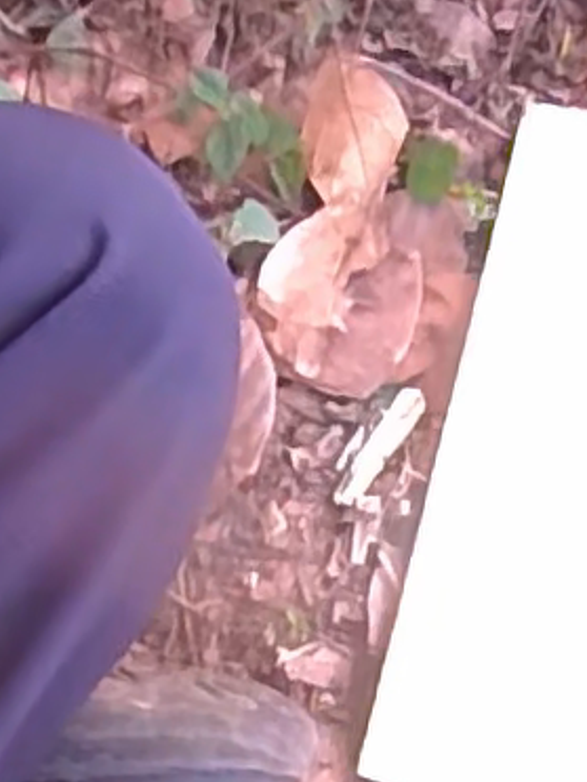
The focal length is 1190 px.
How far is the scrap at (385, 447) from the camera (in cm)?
51.3
